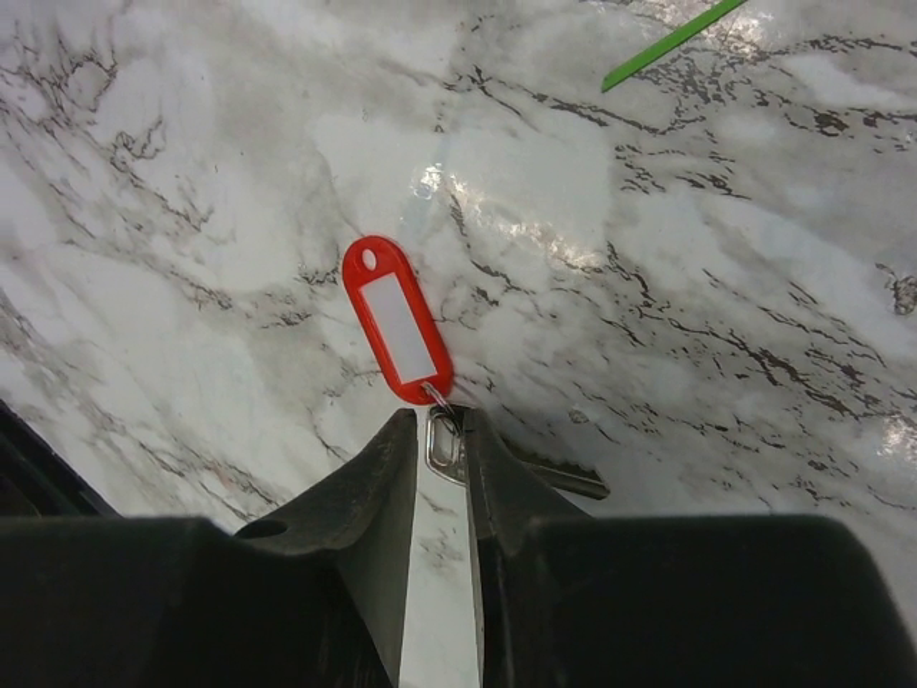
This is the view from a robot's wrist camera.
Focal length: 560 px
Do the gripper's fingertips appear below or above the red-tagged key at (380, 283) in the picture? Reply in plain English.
The gripper's fingertips appear below the red-tagged key at (380, 283) in the picture.
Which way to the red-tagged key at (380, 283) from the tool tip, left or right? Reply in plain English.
The red-tagged key at (380, 283)? left.
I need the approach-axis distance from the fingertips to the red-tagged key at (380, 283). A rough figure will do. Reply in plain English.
3 cm more.
